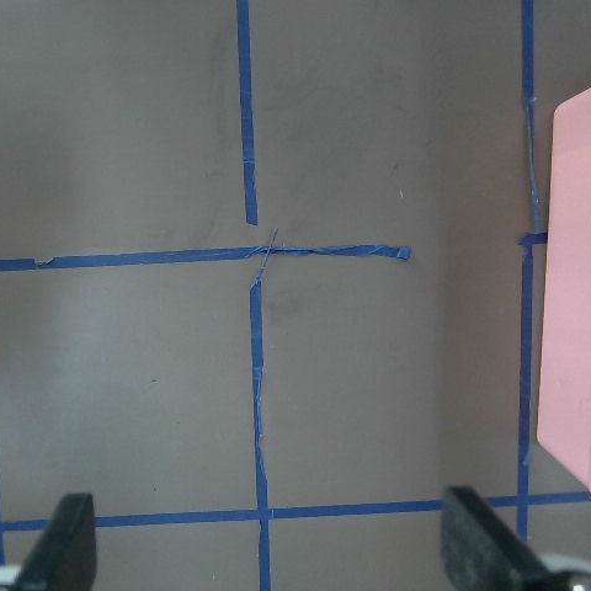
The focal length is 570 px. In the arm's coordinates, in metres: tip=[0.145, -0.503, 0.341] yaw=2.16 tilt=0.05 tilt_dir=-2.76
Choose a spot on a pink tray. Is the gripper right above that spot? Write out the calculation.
Pink tray: pixel (573, 430)
Going straight down, the gripper lands at: (235, 343)
Gap right in the image ≈ 0.263 m
Gap up in the image ≈ -0.067 m
Image right, in the arm's axes = (cos(yaw), sin(yaw)) = (cos(2.16), sin(2.16)) = (-0.556, 0.831)
Image up, in the arm's axes = (-sin(yaw), cos(yaw)) = (-0.831, -0.556)
Move = gap right · image right + gap up · image up = 0.263 · (-0.556, 0.831) + (-0.067) · (-0.831, -0.556) = (-0.091, 0.256) m
New position = tip + move = (0.145, -0.503) + (-0.091, 0.256) = (0.054, -0.247) m
Length of the move = √((-0.091)² + 0.256²) = 0.272 m
Lined up (within 0.02 m)? 0.272 ≥ 0.02, so no
